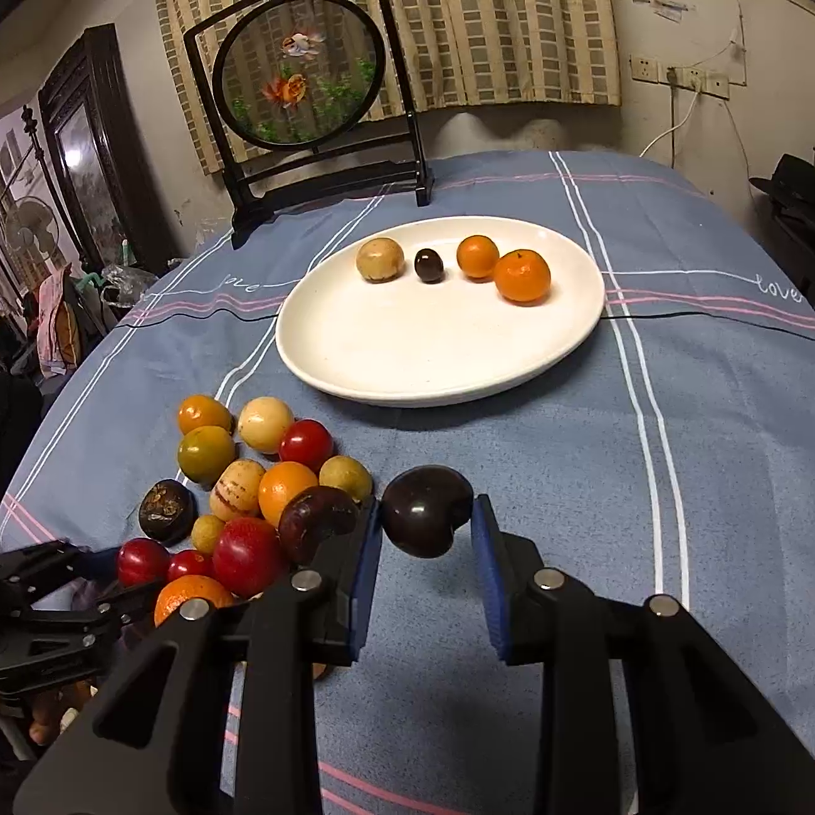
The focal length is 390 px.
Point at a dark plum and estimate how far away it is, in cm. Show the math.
Location: (428, 519)
Edges: (397, 547), (451, 468)
Size in the image = sqrt((451 - 397)**2 + (547 - 468)**2) = 96 px
True size ~ 3.0 cm
Depth = focal length * true size / size in the image = 390 * 3.0 / 96 = 12.2 cm
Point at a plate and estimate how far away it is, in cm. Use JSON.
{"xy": [434, 370], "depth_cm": 25.8}
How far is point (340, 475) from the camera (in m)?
0.19
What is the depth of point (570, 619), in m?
0.06
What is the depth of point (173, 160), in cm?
110.6
